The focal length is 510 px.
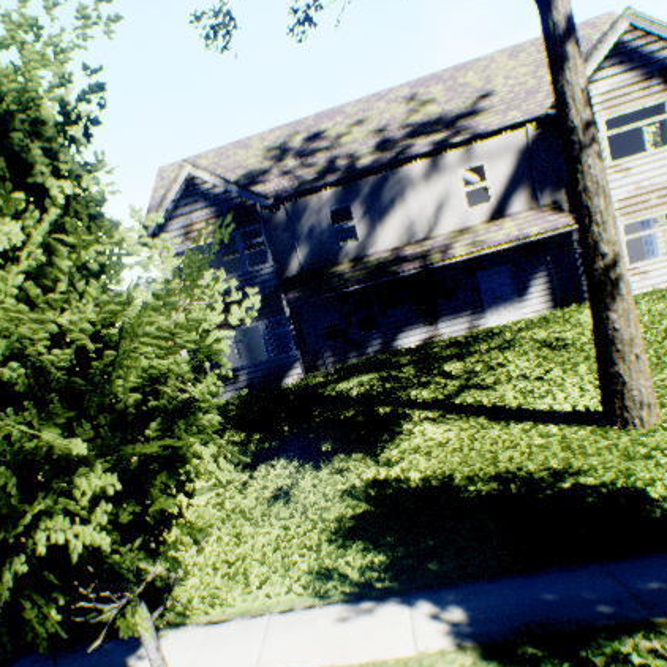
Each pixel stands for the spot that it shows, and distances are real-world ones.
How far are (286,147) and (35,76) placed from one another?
69.7ft

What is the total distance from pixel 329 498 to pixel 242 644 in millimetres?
3648

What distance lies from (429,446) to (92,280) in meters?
8.18

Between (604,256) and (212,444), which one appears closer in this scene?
(212,444)

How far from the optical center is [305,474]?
10.3 meters

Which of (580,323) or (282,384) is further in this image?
(282,384)

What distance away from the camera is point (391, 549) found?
7.06m

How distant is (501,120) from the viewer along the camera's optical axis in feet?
66.1

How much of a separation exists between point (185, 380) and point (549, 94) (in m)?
20.8

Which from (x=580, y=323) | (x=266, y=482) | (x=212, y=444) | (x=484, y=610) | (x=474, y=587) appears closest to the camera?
(x=212, y=444)

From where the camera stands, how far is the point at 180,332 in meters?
3.19

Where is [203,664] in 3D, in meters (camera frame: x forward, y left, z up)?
(5.34, 1.52, -3.86)

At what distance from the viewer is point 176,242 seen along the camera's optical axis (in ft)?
12.1

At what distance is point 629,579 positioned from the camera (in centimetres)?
544

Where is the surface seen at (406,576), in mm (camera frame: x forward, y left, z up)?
(6434, -950, -3211)

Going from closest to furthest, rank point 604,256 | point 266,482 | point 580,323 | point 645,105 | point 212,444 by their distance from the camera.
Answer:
point 212,444 < point 604,256 < point 266,482 < point 580,323 < point 645,105

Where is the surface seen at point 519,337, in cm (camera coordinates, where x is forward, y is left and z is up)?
(1706, -589, -25)

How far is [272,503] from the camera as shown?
943 cm

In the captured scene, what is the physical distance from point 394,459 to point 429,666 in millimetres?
5417

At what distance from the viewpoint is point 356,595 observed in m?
6.16

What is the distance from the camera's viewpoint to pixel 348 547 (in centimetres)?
720

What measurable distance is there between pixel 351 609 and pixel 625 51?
65.6 feet

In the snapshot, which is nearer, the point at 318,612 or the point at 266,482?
the point at 318,612
